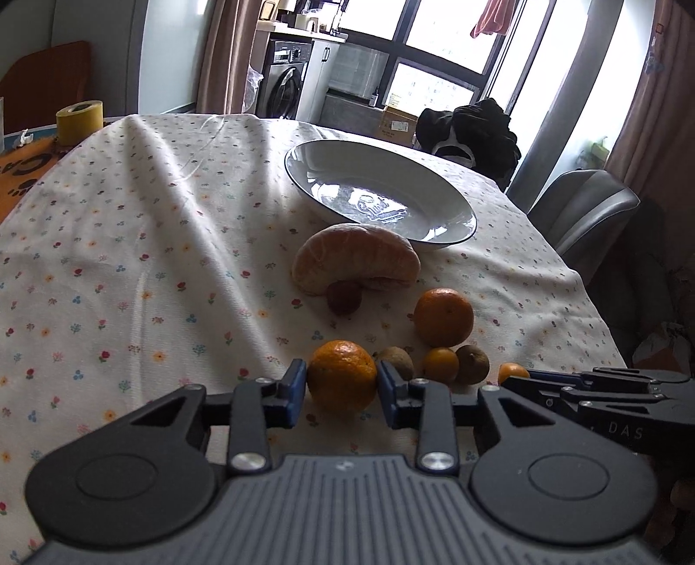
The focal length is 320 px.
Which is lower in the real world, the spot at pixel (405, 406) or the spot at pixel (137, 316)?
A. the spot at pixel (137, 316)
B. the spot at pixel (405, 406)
A
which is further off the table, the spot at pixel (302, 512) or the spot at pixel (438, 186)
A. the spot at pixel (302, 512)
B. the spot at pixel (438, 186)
A
